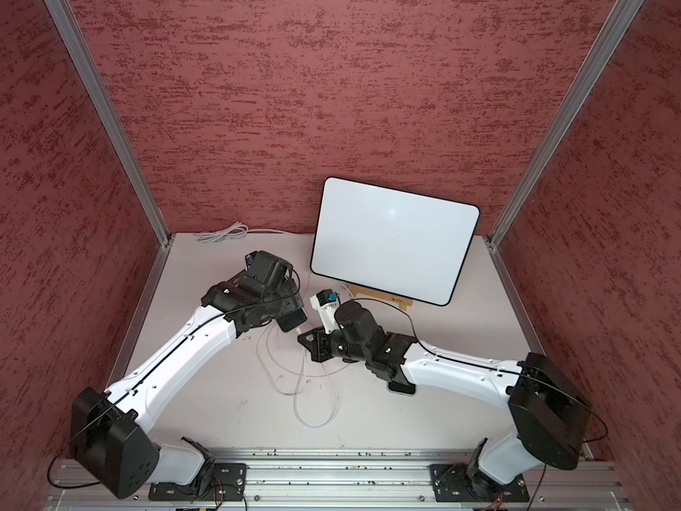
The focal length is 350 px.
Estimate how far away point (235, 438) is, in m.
0.818
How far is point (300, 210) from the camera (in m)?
1.187
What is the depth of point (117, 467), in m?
0.399
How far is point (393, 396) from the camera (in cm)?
87.8
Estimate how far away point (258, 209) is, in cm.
118.5
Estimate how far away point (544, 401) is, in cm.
48.7
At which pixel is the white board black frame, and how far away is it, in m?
(401, 243), 0.918 m
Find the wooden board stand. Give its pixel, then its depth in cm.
(403, 304), 102.2 cm
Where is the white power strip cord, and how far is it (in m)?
(237, 228), 1.212 m
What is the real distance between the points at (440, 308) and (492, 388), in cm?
54.3
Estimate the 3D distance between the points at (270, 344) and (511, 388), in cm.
63.8
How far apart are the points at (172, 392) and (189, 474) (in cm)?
26.4
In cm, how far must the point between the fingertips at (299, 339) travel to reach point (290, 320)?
5.0
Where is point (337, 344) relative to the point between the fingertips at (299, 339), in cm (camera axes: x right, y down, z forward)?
8.3, -1.2, -10.6
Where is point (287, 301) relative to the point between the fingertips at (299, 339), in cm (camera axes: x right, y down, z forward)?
-2.0, -10.0, -10.1
